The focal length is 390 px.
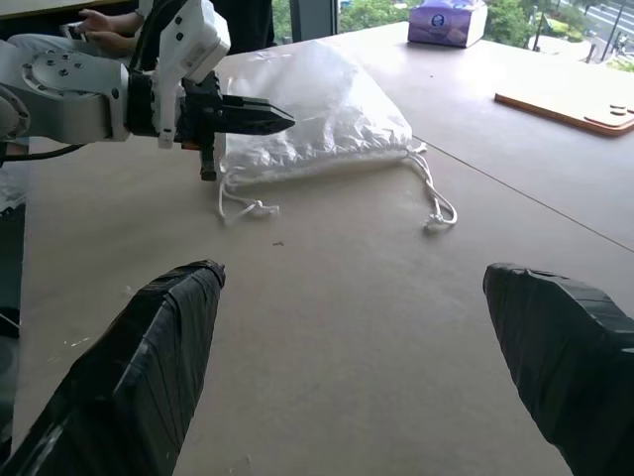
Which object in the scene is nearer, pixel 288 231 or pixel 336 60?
pixel 288 231

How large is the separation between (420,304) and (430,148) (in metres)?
0.216

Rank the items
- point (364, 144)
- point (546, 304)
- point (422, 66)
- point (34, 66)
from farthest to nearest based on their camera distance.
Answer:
point (422, 66), point (364, 144), point (34, 66), point (546, 304)

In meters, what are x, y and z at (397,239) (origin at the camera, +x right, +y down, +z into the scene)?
(0.067, 0.001, 0.304)

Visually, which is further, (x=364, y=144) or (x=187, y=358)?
(x=364, y=144)

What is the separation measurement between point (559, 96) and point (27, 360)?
0.602 m

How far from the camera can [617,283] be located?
254mm

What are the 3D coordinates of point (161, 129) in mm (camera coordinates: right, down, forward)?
(-112, -81, 290)

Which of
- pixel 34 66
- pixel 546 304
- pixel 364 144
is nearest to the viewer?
pixel 546 304

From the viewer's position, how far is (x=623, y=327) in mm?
62

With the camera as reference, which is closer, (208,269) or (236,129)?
(208,269)

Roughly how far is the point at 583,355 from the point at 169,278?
0.261 ft

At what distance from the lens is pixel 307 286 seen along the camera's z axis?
0.901ft

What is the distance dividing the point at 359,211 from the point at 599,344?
10.93 inches

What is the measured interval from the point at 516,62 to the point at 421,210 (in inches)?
17.59

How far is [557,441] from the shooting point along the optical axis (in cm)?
7.2

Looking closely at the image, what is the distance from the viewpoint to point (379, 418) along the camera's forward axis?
197 millimetres

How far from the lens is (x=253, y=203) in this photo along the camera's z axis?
1.157ft

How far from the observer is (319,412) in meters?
0.203

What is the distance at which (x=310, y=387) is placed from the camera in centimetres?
21.5

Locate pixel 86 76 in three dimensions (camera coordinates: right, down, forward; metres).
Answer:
(-0.164, -0.117, 0.281)

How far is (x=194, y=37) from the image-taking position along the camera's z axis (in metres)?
0.261

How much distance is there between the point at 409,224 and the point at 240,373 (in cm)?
17.6
